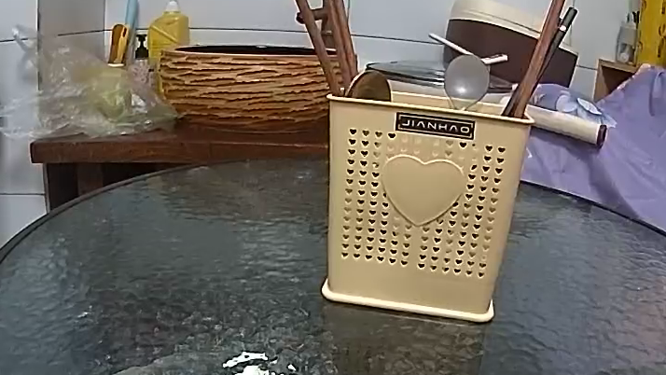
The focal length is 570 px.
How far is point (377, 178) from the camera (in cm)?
39.6
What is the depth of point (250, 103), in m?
0.95
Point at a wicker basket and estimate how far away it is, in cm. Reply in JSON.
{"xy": [220, 88], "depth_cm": 94.2}
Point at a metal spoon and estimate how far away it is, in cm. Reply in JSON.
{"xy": [464, 75], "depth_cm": 41.5}
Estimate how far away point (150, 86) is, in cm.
102.8
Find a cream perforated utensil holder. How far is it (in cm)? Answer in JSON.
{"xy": [423, 180], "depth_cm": 38.8}
